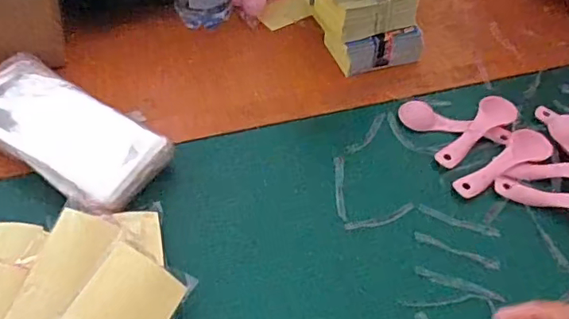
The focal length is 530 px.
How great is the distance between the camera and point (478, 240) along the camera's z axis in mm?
460

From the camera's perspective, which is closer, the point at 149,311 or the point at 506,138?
the point at 149,311

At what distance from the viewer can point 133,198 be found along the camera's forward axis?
435 millimetres

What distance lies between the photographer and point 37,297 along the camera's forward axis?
0.360 m

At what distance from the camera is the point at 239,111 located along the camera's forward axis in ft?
1.735

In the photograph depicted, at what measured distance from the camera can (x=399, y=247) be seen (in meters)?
0.448

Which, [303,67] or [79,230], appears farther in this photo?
[303,67]

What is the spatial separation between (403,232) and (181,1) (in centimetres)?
33.1

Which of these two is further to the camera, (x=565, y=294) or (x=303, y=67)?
(x=303, y=67)

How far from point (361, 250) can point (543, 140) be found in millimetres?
224

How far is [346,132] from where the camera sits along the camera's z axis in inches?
20.34

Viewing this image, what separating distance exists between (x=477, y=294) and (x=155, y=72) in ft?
1.196

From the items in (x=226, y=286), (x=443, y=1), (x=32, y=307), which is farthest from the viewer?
(x=443, y=1)

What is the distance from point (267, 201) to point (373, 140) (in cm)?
12.4

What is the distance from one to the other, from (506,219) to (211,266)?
0.839 feet

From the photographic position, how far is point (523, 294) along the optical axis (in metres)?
0.430

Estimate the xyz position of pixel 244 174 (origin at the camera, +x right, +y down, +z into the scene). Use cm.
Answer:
(-3.6, 1.2, 48.1)

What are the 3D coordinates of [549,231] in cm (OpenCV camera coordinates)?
(22.5, 5.9, 47.1)

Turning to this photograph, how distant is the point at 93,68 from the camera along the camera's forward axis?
1.798 feet

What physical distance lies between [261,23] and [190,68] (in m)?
0.116

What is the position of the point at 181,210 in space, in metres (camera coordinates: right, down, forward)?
(-0.086, 0.041, 0.449)

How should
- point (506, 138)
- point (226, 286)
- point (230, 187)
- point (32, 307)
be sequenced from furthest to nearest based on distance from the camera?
point (506, 138) → point (230, 187) → point (226, 286) → point (32, 307)

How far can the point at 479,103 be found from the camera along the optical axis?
0.544 meters
